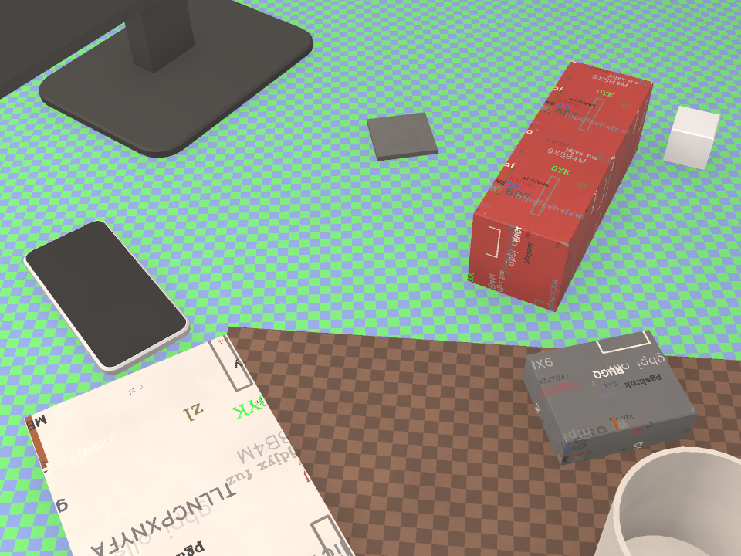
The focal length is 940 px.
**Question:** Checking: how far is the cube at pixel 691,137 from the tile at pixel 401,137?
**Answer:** 9.3 inches

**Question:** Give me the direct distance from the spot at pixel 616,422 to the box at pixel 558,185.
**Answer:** 7.0 inches

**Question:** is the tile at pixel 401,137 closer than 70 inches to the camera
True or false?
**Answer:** true

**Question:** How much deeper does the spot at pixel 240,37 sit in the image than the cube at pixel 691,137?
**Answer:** 5.7 inches

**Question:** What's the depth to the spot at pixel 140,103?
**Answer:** 32.7 inches

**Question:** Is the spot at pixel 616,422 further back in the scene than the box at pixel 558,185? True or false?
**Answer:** false

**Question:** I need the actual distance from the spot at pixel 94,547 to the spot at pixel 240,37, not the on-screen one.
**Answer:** 20.8 inches

